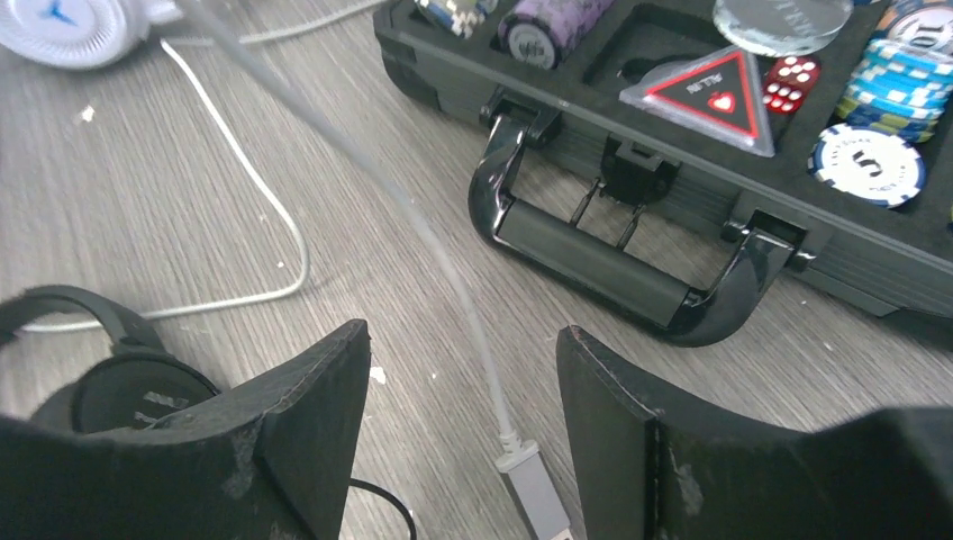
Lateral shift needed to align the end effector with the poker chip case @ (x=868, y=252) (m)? right 0.156 m
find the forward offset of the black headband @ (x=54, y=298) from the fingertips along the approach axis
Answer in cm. approx. 5.8 cm
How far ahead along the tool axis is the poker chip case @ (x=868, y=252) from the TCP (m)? approx. 0.043 m
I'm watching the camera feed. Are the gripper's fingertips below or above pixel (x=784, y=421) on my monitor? above
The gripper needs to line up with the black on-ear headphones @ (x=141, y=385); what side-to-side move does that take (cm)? left 12.6 cm
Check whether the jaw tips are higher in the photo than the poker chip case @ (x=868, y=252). no
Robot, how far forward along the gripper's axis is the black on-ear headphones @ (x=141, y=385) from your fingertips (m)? approx. 0.007 m
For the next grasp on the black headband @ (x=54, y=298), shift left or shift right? left
